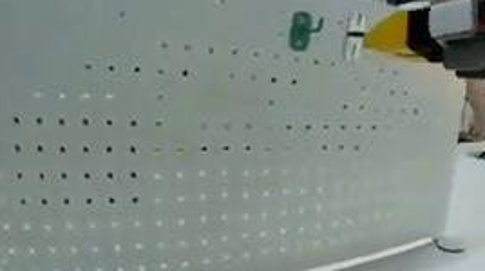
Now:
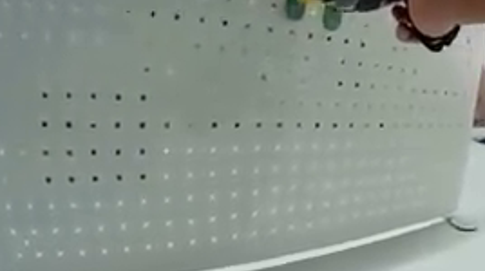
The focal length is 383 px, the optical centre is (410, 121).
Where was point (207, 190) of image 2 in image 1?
[197, 213]
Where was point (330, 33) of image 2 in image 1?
[317, 56]
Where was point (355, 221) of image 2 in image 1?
[347, 242]
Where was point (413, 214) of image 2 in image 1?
[406, 233]
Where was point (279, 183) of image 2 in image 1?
[269, 206]
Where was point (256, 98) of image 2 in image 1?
[243, 123]
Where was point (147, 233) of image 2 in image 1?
[139, 255]
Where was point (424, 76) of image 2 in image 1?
[414, 97]
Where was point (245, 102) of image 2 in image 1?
[232, 126]
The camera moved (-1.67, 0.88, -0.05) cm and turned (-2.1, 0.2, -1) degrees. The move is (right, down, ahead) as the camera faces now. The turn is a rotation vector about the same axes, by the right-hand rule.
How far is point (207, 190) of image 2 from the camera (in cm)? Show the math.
In image 1: (197, 213)
Lens distortion: too large to triangulate
Depth ≈ 35.7 cm
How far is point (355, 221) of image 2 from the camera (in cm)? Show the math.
In image 1: (347, 242)
Lens distortion: too large to triangulate
Depth ≈ 52.2 cm
